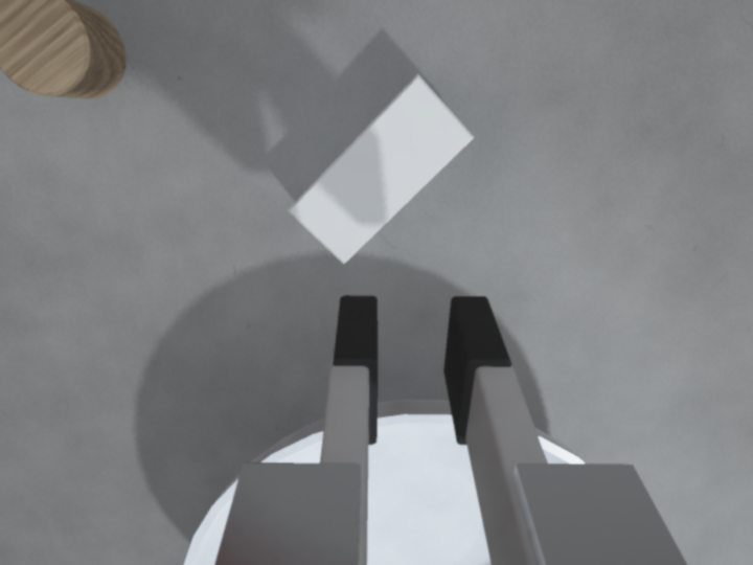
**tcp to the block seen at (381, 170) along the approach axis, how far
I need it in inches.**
1.9 inches

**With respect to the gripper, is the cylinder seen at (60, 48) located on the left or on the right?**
left

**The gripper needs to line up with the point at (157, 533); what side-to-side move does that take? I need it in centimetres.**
left by 10.7 centimetres

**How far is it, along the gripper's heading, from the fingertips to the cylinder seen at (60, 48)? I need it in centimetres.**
5.0 centimetres

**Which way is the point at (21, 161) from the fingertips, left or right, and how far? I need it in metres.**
left by 0.130 metres

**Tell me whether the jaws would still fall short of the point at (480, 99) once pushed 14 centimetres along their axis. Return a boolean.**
false

